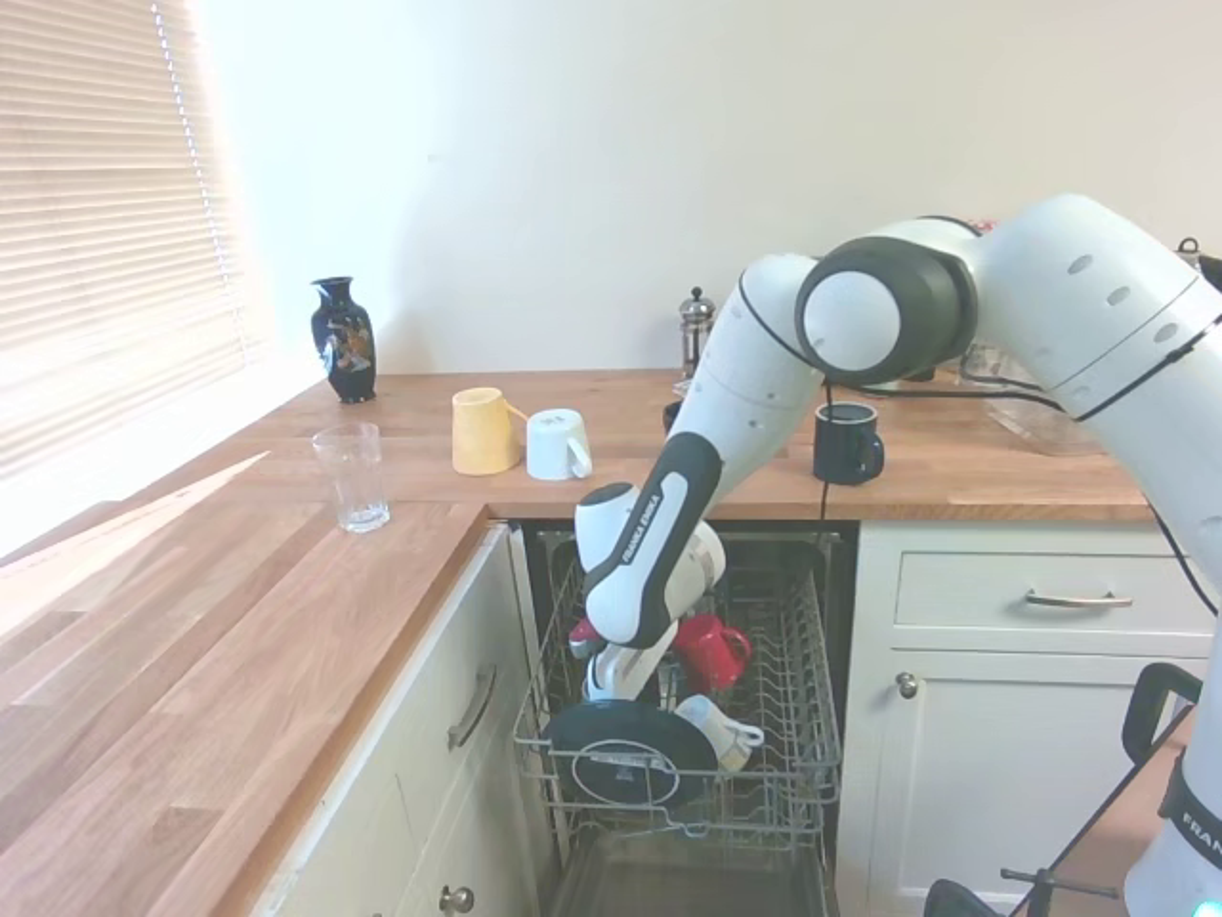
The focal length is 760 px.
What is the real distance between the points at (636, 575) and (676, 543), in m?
0.059
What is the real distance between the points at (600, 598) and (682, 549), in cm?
11.0
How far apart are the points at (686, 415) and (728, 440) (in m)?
0.048
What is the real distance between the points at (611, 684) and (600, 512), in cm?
19.7
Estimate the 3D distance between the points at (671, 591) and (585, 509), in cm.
16.0
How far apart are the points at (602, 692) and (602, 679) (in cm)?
1.6
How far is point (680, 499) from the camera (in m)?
0.699
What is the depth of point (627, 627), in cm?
75.7
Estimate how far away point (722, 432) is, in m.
0.682
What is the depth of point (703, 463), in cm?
68.0
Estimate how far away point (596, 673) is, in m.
0.863
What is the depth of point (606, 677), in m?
0.864
